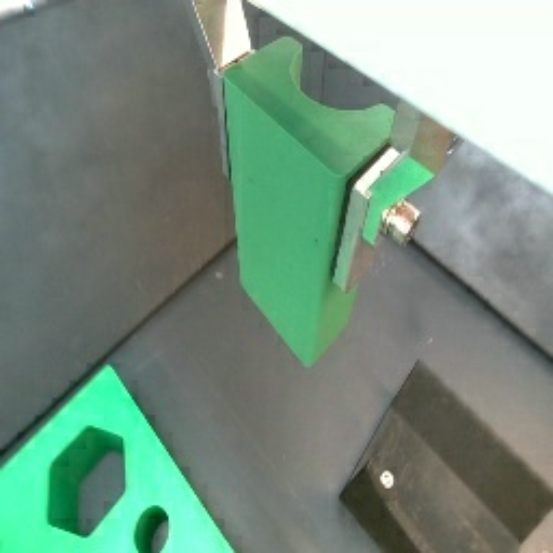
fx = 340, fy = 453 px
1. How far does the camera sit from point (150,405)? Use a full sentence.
In this image, the depth of point (150,405) is roughly 296 mm.
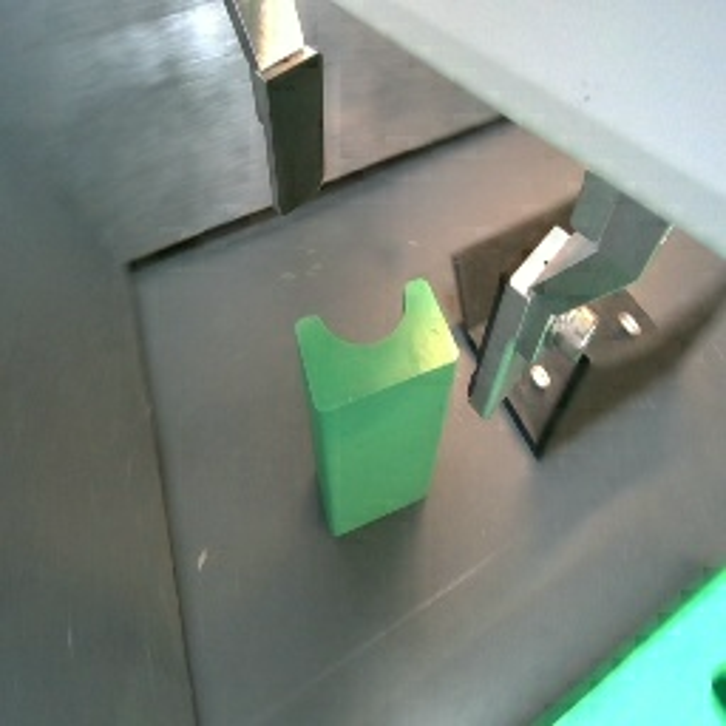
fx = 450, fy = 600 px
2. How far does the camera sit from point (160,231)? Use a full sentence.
In this image, the depth of point (160,231) is roughly 331 mm.
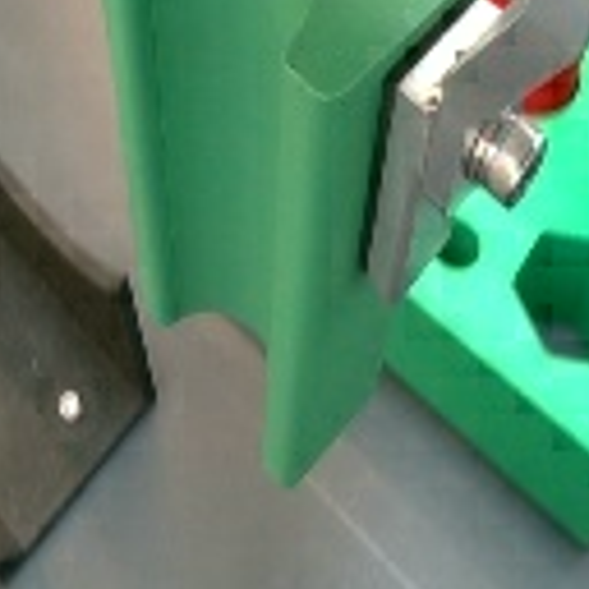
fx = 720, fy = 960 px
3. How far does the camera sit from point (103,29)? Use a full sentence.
In this image, the depth of point (103,29) is roughly 442 mm.
